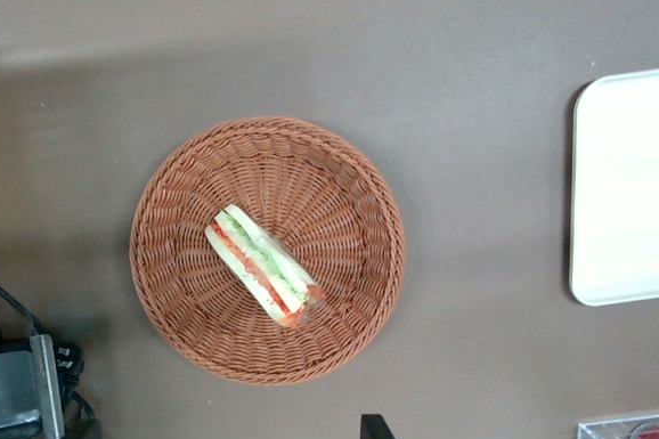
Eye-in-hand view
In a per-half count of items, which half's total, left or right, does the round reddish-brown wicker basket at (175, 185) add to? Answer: Left.
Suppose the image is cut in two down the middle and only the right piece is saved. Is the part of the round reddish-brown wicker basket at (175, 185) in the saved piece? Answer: No.
